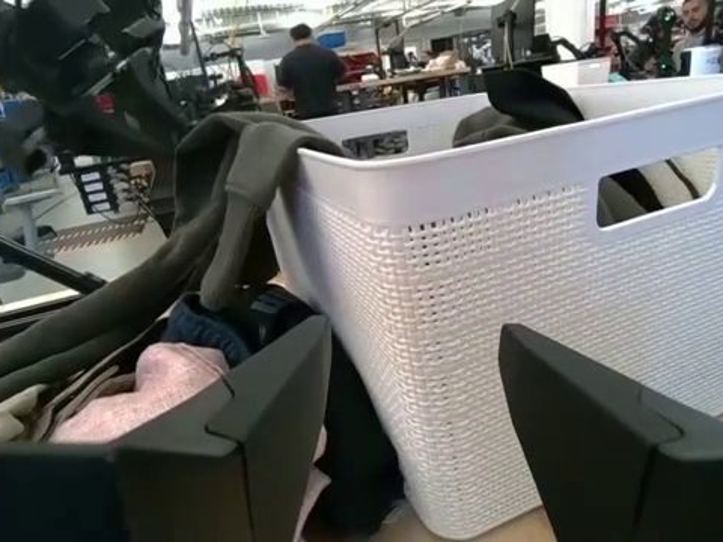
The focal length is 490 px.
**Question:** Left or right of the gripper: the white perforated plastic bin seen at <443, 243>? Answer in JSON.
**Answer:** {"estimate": "right"}

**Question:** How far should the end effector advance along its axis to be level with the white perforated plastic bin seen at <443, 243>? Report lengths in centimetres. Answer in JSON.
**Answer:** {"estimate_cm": 7.6}

